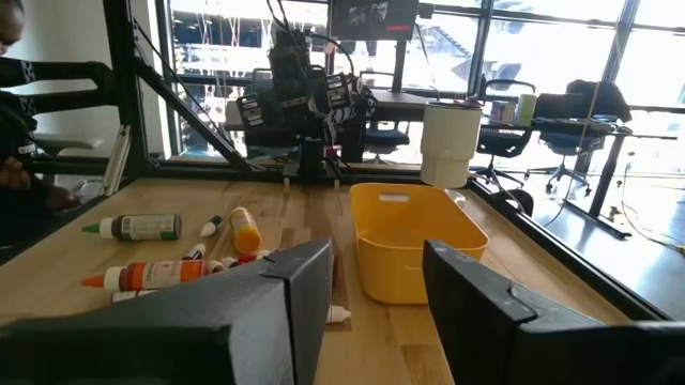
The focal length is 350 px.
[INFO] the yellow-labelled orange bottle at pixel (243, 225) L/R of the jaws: Left.
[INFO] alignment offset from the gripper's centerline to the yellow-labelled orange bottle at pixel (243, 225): Left by 15.3 centimetres and down by 14.9 centimetres.
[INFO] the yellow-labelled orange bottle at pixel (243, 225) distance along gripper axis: 32.6 centimetres.
